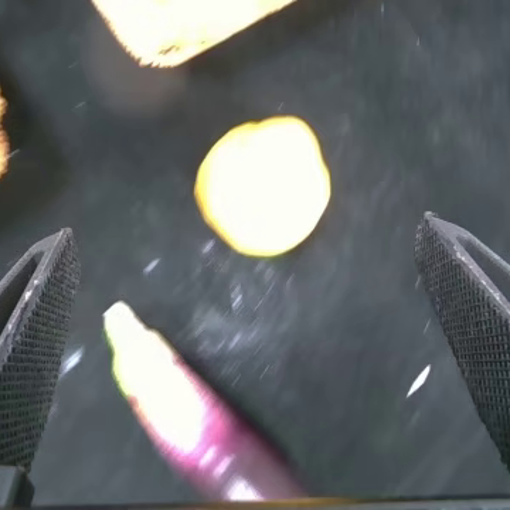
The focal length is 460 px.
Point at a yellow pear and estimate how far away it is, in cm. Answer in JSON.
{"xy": [264, 182], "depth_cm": 24.0}
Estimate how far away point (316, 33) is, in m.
0.322
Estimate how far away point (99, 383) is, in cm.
24.8
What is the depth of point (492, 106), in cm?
37.2
